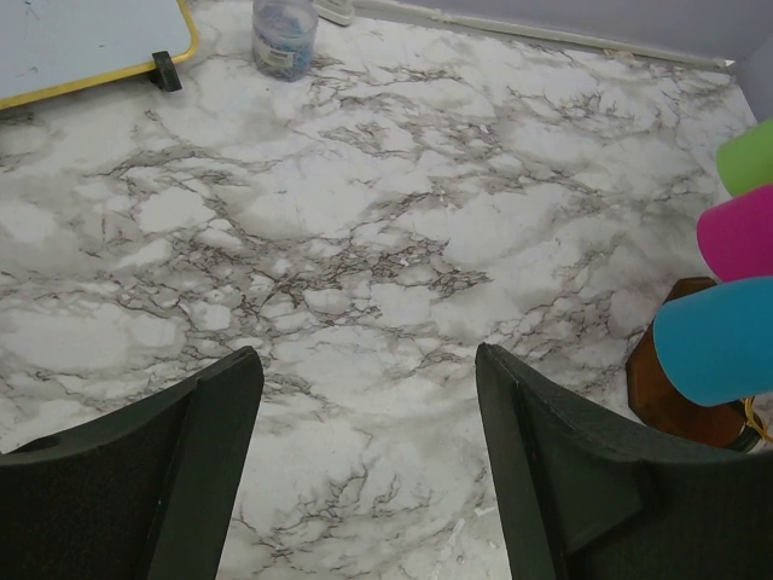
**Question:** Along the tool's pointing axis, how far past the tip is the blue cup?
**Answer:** 101mm

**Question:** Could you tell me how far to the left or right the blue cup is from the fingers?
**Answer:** 227mm right

